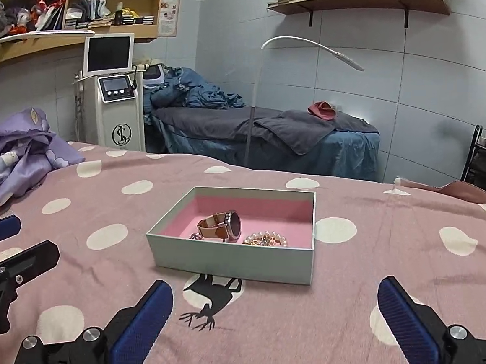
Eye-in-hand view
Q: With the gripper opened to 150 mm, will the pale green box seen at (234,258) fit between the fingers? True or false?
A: false
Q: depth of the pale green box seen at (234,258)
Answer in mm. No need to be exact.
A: It's about 269 mm away.
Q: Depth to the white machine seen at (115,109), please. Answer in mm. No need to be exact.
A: Estimated at 1210 mm.
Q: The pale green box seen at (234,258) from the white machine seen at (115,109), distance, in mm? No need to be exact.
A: roughly 1439 mm
